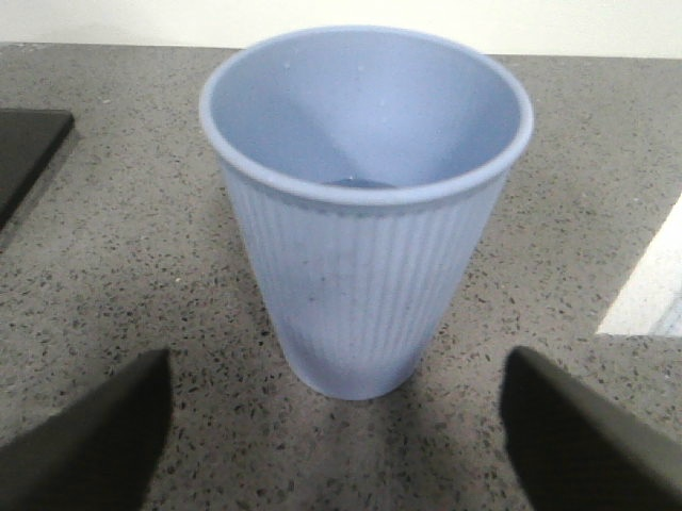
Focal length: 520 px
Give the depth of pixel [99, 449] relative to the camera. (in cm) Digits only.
8.1
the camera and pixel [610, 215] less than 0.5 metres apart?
yes
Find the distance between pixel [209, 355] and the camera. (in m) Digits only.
0.203
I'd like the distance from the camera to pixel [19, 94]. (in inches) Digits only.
13.4
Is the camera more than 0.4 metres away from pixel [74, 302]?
no
